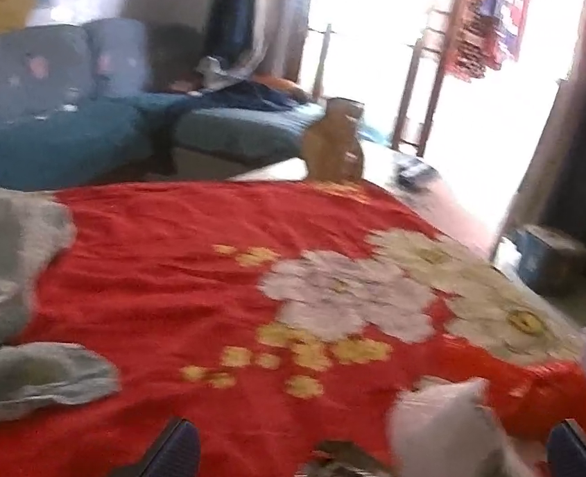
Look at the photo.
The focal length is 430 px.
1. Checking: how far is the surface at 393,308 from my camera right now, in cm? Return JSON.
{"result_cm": 38.3}
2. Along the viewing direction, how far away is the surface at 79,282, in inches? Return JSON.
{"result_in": 14.2}
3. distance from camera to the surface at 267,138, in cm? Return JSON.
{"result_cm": 176.9}
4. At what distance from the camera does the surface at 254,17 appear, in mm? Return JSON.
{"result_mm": 2424}
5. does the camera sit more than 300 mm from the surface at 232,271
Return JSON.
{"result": true}
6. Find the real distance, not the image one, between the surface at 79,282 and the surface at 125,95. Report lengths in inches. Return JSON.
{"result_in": 96.3}
